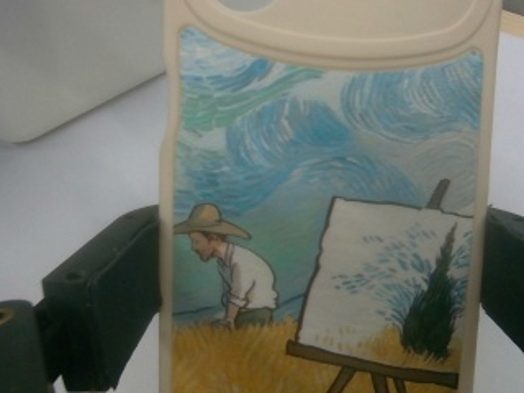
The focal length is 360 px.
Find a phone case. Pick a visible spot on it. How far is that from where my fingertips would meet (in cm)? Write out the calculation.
Where the fingertips would meet: pixel (314, 217), depth ≈ 11.2 cm
Phone case: pixel (326, 146), depth ≈ 7.0 cm
Ahead = object depth - fingertip depth = 7.0 - 11.2 = -4.2 cm
Right of the fingertips ≈ -0.1 cm
Down from the fingertips ≈ -1.6 cm
Total distance = √(ahead² + right² + down²) = √((-4.2)² + (-0.1)² + (-1.6)²) = 4.5 cm
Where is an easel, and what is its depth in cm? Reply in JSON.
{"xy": [352, 364], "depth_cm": 7.4}
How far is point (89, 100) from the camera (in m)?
0.259
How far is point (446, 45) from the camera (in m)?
0.072
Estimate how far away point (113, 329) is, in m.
0.064
